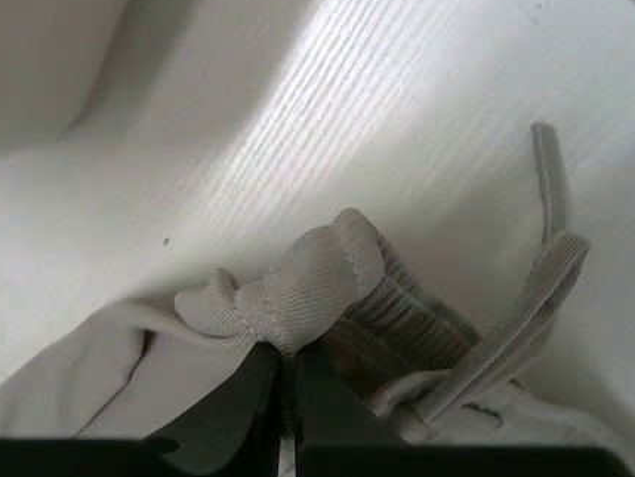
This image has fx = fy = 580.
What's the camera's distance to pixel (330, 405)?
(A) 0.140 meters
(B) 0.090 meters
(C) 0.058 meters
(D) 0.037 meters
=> (B) 0.090 meters
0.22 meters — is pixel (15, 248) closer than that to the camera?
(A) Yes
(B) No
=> (B) No
